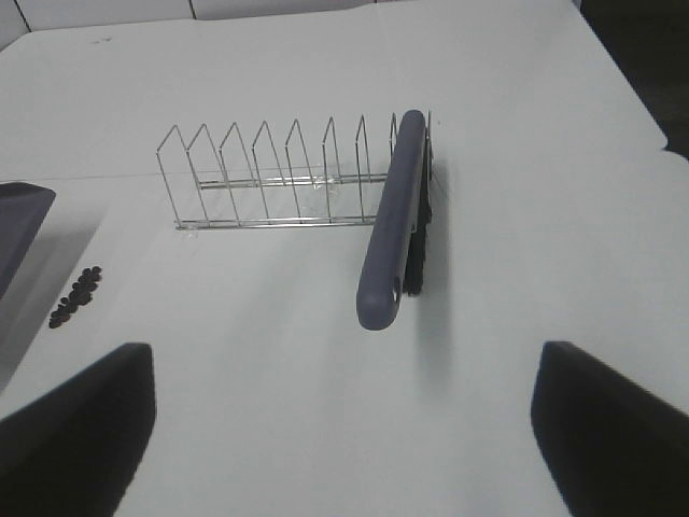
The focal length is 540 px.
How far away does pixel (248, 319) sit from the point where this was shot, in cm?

Roughly 52.1 centimeters.

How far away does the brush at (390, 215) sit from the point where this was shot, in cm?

Roughly 42.6 centimeters.

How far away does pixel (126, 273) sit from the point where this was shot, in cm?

Roughly 58.8 centimeters.

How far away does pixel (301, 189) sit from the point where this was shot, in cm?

Roughly 67.0 centimeters.

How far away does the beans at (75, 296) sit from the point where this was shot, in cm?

Roughly 56.5 centimeters.

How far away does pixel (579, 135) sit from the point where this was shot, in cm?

Roughly 69.0 centimeters.

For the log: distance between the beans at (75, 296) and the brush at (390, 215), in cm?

My estimate is 35.4 centimeters.

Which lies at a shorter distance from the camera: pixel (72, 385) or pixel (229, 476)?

Pixel (72, 385), it seems.

